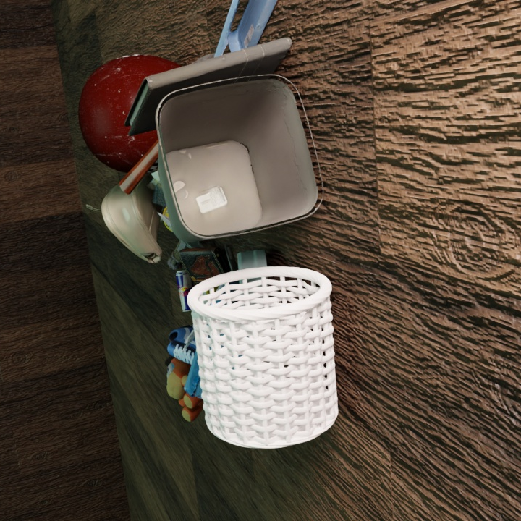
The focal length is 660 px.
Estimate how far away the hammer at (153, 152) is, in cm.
111.9
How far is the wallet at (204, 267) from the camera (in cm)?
128.0
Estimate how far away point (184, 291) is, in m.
1.517
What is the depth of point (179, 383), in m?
1.551
